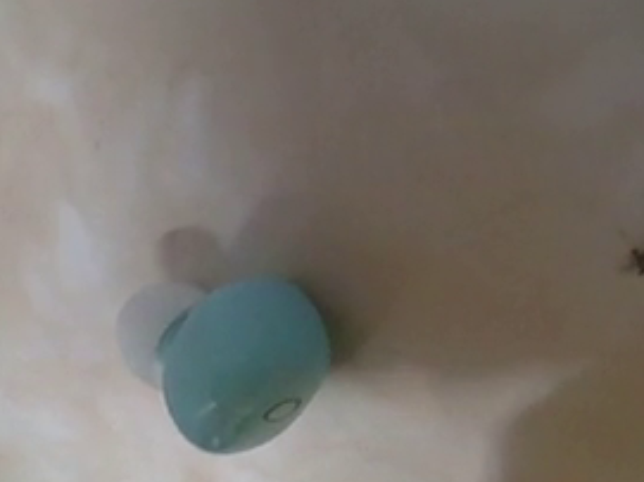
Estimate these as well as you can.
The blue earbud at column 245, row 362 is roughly 0.018 metres across.
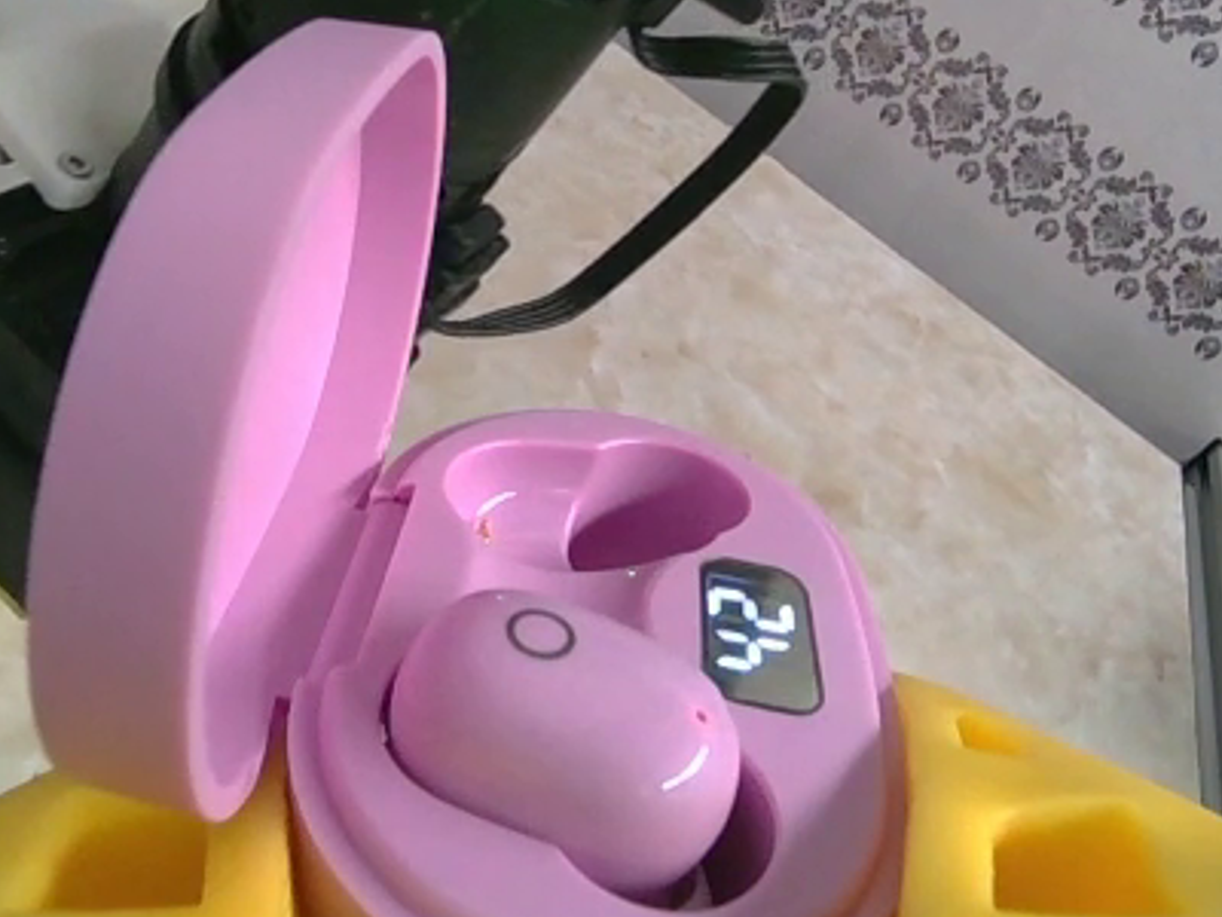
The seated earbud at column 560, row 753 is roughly 0.014 metres across.
